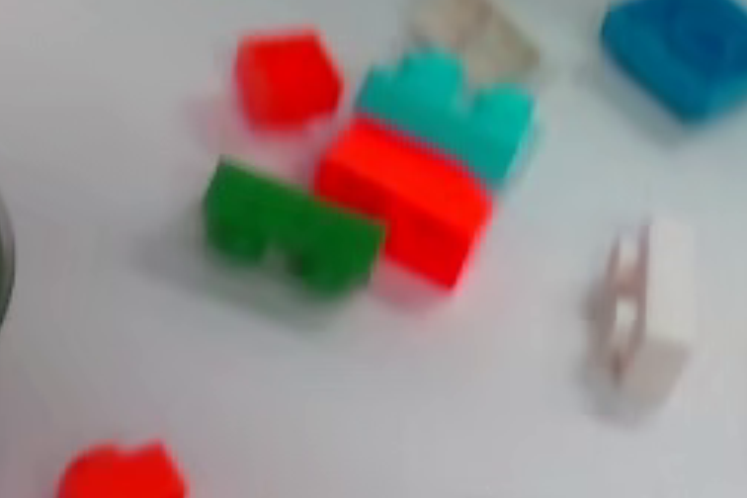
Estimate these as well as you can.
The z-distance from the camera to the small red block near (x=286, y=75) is 33.7cm.
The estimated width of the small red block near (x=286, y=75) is 1.9cm.
